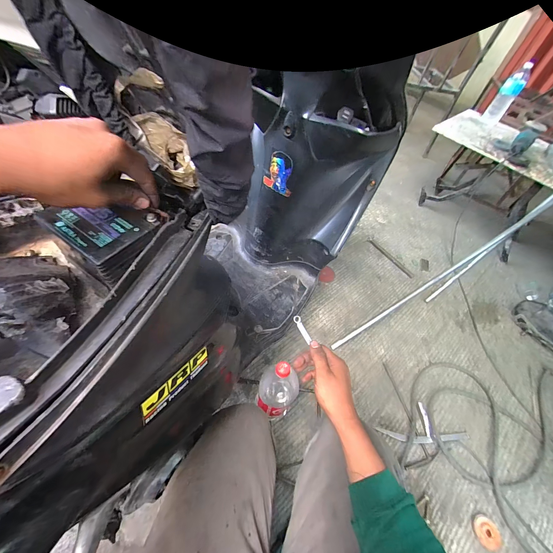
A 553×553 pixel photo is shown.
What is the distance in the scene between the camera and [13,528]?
18.9 centimetres

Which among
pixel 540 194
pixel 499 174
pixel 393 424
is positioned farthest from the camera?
pixel 499 174

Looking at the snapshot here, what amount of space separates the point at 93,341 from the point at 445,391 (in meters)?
1.08

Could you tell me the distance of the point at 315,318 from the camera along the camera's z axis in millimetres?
1043

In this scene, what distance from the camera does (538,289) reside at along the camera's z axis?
1279mm

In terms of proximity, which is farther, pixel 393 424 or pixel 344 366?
pixel 393 424

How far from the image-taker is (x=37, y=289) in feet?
0.94

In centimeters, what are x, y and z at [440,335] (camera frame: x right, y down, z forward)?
(67.1, 24.1, 107.2)

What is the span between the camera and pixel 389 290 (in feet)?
3.89

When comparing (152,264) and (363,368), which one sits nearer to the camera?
(152,264)

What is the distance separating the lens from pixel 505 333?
3.576ft

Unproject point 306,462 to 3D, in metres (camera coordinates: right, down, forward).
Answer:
(0.054, 0.340, 0.478)

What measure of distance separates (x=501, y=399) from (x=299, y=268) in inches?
34.22

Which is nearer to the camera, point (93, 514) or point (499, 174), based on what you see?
point (93, 514)

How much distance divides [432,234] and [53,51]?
1.61m

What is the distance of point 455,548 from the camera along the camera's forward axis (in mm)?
676

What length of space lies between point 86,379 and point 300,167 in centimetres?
57.1

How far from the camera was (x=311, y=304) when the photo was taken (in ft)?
3.54

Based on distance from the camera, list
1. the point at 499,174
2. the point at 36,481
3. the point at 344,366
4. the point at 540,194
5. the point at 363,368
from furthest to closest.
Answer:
the point at 499,174 → the point at 540,194 → the point at 363,368 → the point at 344,366 → the point at 36,481

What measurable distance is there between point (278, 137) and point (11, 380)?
0.61 m

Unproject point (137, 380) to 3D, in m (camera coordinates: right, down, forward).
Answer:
(-0.144, 0.108, 0.271)

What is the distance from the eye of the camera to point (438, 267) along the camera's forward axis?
4.295 feet

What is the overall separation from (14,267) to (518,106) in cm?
279.7
